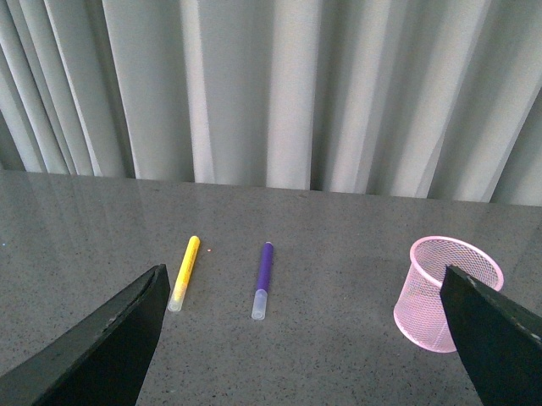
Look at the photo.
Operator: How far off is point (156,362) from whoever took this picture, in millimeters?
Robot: Looks like 343 millimeters.
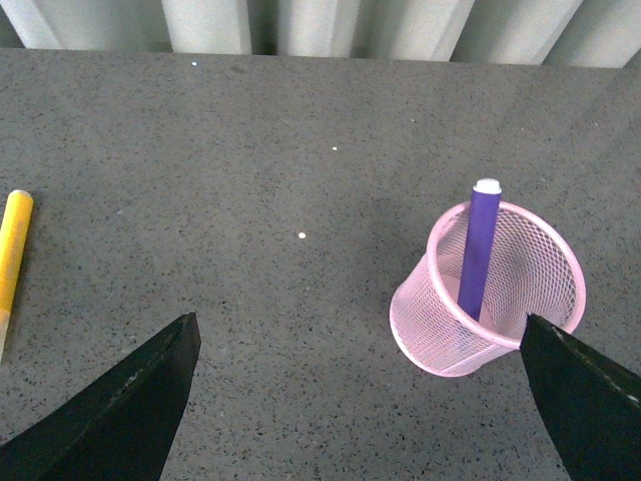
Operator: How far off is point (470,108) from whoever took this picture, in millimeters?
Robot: Looks like 436 millimeters.
